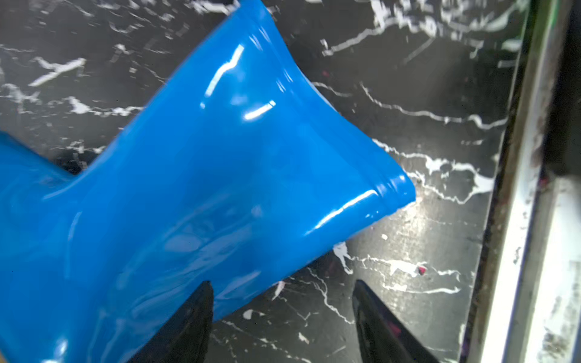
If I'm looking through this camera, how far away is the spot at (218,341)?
It's roughly 6 inches from the lens.
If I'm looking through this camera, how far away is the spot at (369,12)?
It's roughly 6 inches from the lens.
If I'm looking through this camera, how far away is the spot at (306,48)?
It's roughly 6 inches from the lens.
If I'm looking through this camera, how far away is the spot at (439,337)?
It's roughly 5 inches from the lens.
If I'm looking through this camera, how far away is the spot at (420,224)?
It's roughly 5 inches from the lens.
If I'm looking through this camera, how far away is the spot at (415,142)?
It's roughly 5 inches from the lens.
